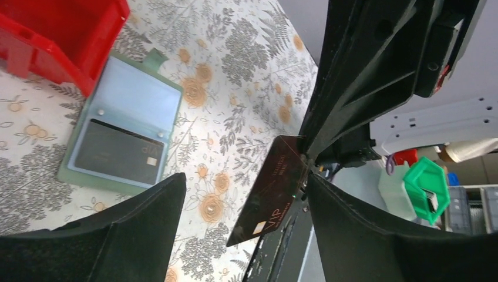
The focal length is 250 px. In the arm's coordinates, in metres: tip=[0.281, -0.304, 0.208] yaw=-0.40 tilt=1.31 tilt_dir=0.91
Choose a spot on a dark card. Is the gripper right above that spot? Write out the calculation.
Dark card: pixel (279, 179)
Where the gripper would land: (246, 175)
Error right in the picture ≈ 0.022 m
Error up in the picture ≈ -0.001 m
Picture right, in the arm's axes = (cos(yaw), sin(yaw)) = (cos(-0.40), sin(-0.40)) = (0.921, -0.389)
Picture up, in the arm's axes = (-sin(yaw), cos(yaw)) = (0.389, 0.921)
Move = error right · picture right + error up · picture up = 0.022 · (0.921, -0.389) + (-0.001) · (0.389, 0.921) = (0.020, -0.009) m
Goal = tip + move = (0.281, -0.304) + (0.020, -0.009) = (0.301, -0.313) m
Length of the move = √(0.020² + (-0.009)²) = 0.022 m
Lined up (within 0.02 m)? 0.022 ≥ 0.02, so no
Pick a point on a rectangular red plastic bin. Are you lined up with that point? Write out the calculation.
Rectangular red plastic bin: pixel (57, 32)
Where the gripper would land: (246, 175)
Error right in the picture ≈ -0.099 m
Error up in the picture ≈ 0.164 m
Picture right, in the arm's axes = (cos(yaw), sin(yaw)) = (cos(-0.40), sin(-0.40)) = (0.921, -0.389)
Picture up, in the arm's axes = (-sin(yaw), cos(yaw)) = (0.389, 0.921)
Move = error right · picture right + error up · picture up = -0.099 · (0.921, -0.389) + 0.164 · (0.389, 0.921) = (-0.027, 0.190) m
Goal = tip + move = (0.281, -0.304) + (-0.027, 0.190) = (0.254, -0.114) m
Length of the move = √((-0.027)² + 0.190²) = 0.192 m
Lined up (within 0.02 m)? 0.192 ≥ 0.02, so no
